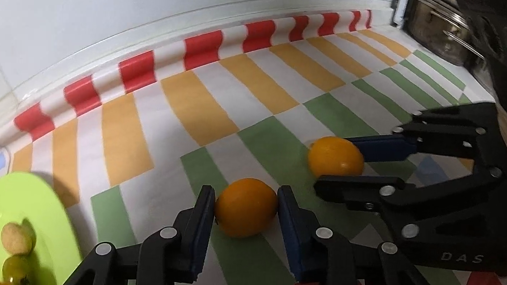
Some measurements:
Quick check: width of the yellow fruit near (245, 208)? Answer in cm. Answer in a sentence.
I'd estimate 3.0 cm.
